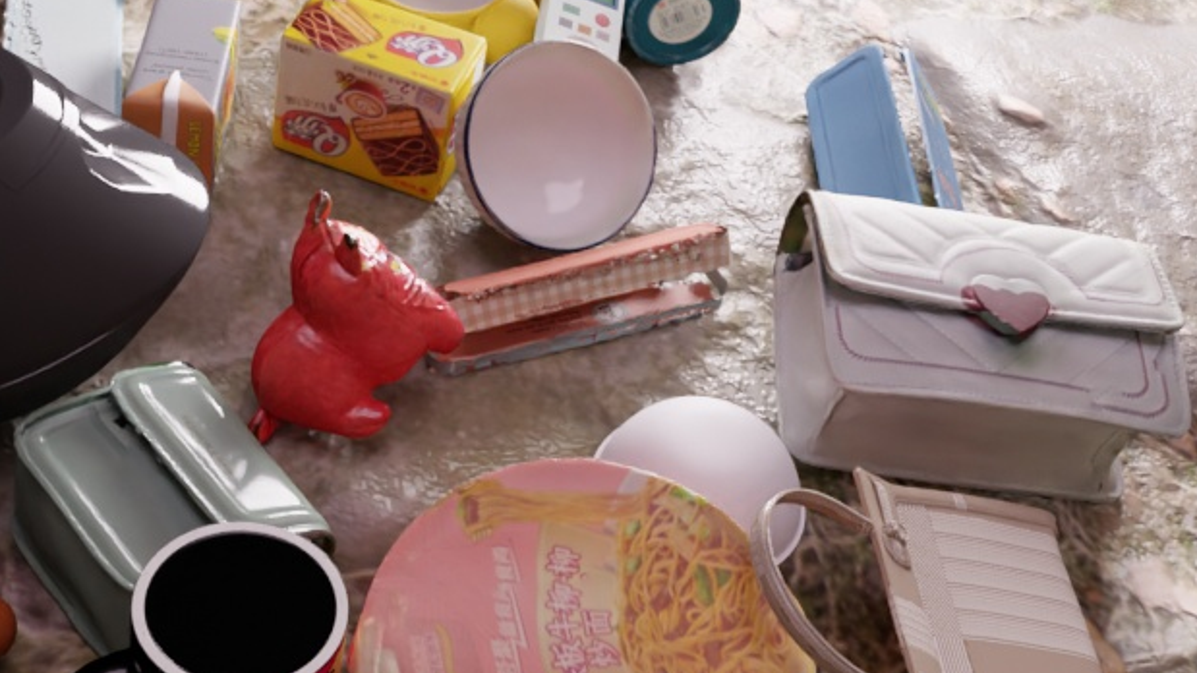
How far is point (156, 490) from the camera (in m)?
0.751
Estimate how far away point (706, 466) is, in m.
0.856
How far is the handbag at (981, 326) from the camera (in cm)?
92.5
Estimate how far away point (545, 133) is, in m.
0.972
